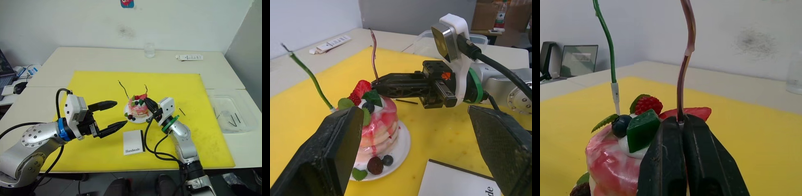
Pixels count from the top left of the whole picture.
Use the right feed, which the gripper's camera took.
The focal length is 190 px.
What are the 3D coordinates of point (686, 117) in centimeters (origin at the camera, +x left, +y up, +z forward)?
(-0.8, -1.0, 9.6)

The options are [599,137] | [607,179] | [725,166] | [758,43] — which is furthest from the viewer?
[758,43]

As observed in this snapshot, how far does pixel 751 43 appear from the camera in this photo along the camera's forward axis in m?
0.67

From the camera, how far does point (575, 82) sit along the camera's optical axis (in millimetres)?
629

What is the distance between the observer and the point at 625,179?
101mm

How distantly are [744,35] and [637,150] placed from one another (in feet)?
2.25

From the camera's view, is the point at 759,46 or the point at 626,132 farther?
the point at 759,46

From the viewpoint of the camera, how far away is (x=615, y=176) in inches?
4.09

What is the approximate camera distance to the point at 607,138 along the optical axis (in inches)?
4.98

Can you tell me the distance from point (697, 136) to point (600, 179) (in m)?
0.07

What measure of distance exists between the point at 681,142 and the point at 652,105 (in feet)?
0.23

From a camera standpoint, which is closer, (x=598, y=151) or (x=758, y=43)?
(x=598, y=151)

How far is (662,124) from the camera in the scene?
86 mm

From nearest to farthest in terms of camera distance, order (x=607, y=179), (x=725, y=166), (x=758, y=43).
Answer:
(x=725, y=166) → (x=607, y=179) → (x=758, y=43)

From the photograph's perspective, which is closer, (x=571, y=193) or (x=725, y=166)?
(x=725, y=166)

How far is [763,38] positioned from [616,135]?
66.5 cm

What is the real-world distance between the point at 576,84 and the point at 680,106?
60.0cm

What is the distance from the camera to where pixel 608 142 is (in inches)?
4.85

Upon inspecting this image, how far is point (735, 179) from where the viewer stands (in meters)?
0.06

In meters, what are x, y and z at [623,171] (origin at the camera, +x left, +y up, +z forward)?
(0.026, -0.041, 0.104)

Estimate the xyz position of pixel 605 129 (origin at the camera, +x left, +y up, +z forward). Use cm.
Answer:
(4.9, -2.3, 13.8)

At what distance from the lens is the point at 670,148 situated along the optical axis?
0.07 metres

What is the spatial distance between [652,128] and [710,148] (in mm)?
46
